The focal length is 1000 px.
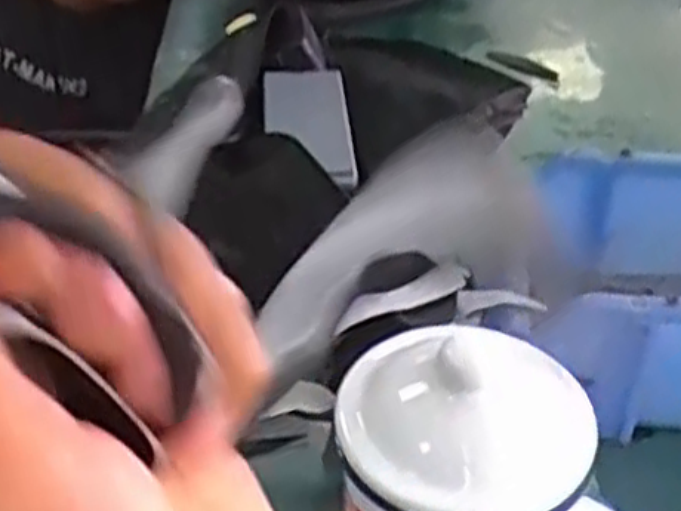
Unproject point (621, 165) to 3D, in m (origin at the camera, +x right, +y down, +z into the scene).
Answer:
(0.133, -0.043, 0.484)

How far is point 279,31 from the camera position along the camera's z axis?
0.637 meters

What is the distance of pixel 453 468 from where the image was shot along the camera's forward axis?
0.319 metres

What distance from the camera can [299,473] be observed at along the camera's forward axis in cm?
42.7

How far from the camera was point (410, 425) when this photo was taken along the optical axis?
13.00 inches

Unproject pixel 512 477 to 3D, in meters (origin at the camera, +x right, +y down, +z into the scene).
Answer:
(0.055, 0.070, 0.316)

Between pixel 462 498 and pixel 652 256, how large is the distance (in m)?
0.248

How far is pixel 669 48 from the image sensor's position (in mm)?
1111

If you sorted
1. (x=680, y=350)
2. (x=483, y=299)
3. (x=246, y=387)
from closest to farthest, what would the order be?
1. (x=246, y=387)
2. (x=680, y=350)
3. (x=483, y=299)

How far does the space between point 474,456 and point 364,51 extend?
488mm

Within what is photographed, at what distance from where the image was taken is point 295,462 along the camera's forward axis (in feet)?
1.412

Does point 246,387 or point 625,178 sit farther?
point 625,178

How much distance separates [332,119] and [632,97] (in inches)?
24.26

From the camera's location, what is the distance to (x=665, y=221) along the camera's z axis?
50.2 cm

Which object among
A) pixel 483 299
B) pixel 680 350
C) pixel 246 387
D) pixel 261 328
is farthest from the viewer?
pixel 483 299

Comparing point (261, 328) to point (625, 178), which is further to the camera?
point (625, 178)

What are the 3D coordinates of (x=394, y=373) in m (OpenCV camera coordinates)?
(0.018, 0.041, 0.342)

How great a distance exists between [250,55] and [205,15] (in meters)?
0.185

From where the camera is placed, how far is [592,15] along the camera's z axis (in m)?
1.099

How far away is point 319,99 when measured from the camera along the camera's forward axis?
633mm

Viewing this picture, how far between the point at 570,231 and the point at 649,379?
0.115m

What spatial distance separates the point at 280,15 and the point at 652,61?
61.0 cm

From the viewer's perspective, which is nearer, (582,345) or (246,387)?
(246,387)
